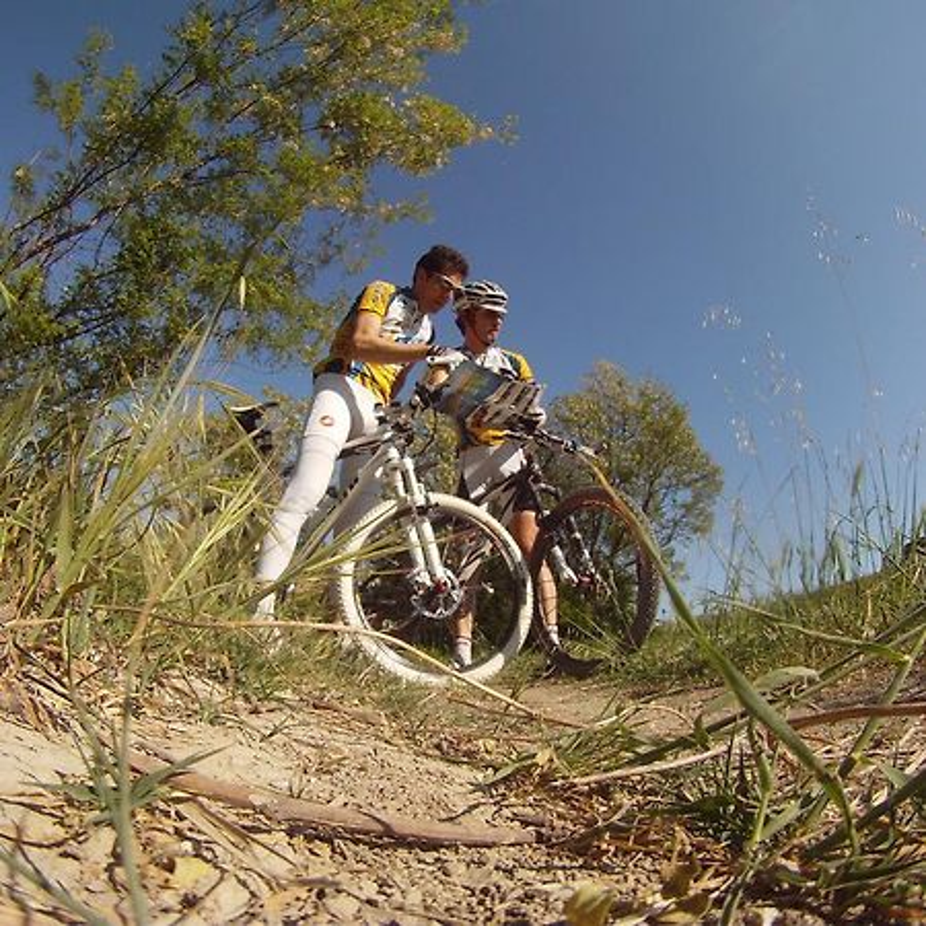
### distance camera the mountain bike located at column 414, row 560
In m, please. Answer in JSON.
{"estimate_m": 4.53}

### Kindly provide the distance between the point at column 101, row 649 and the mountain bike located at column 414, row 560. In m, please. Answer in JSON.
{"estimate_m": 1.90}

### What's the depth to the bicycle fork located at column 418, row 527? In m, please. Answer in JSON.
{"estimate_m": 4.45}

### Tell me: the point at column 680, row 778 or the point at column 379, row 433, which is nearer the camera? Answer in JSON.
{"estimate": "point at column 680, row 778"}

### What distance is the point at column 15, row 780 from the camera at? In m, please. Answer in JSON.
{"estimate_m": 2.28}

